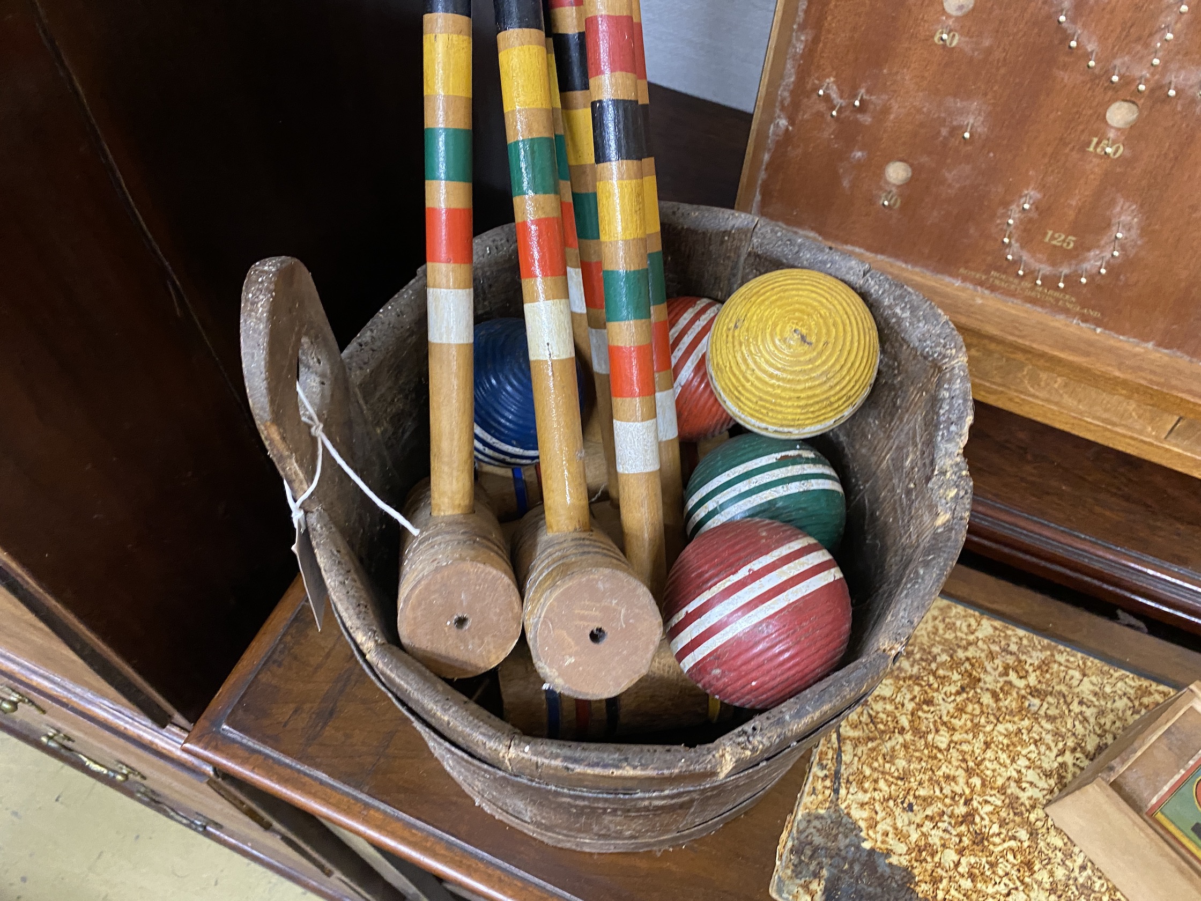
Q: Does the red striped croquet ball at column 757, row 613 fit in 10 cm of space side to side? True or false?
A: true
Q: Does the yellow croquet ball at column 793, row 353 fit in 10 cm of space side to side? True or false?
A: true
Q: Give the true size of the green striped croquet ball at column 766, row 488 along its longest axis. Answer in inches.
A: 3.3 in
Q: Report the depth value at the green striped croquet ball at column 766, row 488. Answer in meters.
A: 0.578 m
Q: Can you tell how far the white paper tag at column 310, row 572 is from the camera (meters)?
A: 0.510 m
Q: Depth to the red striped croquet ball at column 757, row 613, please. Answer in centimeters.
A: 50.6 cm
